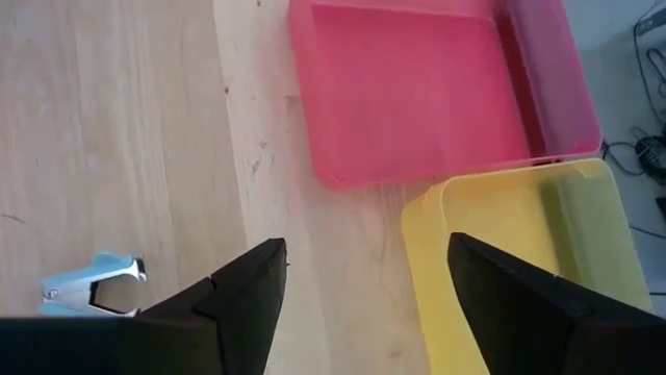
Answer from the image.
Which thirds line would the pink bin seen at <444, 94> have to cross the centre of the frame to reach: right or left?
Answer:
left
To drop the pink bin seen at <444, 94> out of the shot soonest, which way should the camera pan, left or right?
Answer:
left
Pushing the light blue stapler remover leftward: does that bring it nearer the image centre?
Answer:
no
